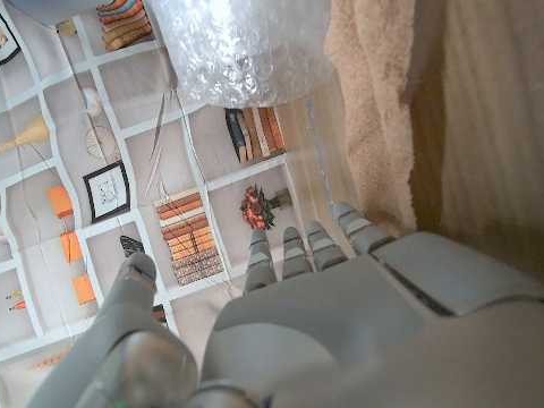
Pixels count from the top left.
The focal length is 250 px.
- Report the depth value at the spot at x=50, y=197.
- 0.544 metres
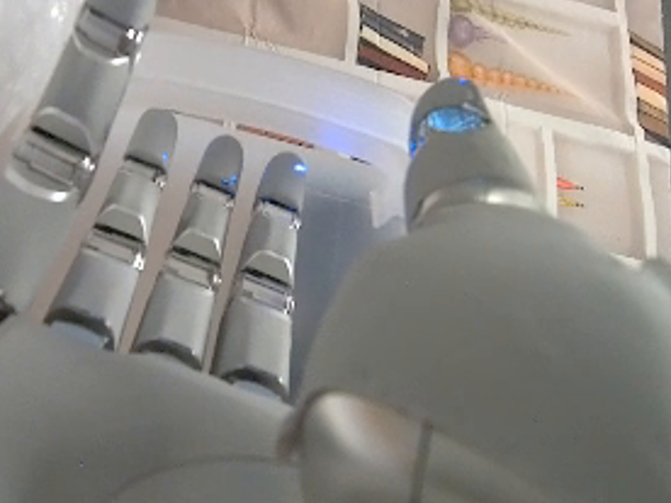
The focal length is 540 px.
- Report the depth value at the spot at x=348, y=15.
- 0.804 metres
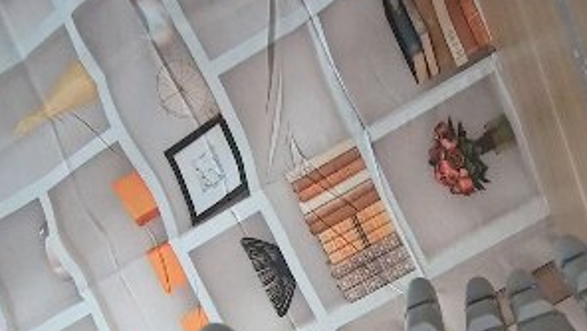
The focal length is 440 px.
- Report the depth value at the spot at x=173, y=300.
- 0.692 metres
